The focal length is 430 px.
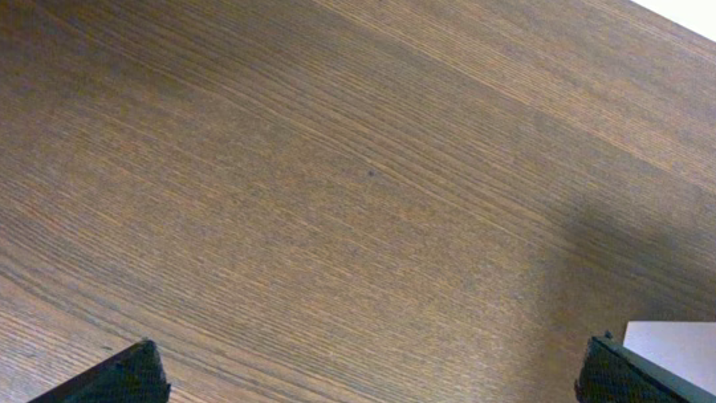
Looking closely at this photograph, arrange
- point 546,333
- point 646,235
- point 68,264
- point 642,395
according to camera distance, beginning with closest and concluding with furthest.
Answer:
point 642,395, point 68,264, point 546,333, point 646,235

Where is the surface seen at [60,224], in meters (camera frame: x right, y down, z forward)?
(-0.183, 0.014, 0.271)

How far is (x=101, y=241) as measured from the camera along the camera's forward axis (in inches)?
10.66

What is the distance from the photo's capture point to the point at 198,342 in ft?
0.857

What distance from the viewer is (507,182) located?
315 millimetres

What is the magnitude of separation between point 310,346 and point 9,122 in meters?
0.240

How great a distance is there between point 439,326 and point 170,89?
24.5 centimetres

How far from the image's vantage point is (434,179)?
0.308 m

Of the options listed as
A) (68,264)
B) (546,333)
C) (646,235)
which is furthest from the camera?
(646,235)

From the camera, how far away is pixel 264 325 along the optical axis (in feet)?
0.880

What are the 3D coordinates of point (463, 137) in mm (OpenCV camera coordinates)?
(79, -48, 321)

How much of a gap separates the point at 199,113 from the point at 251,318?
0.144m

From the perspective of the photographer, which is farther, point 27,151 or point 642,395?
point 27,151

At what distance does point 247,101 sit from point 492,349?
0.785 ft

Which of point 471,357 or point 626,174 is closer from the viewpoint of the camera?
point 471,357

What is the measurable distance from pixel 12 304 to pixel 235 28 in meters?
0.228

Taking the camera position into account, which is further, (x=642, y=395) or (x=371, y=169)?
(x=371, y=169)

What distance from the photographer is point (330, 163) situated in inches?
11.92

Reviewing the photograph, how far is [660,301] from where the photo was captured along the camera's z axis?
0.998ft

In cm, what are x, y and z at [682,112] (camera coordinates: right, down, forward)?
(27.5, -7.6, 35.2)

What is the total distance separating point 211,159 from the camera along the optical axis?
0.963 ft

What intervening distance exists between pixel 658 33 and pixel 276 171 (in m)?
0.356

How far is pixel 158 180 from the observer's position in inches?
11.23
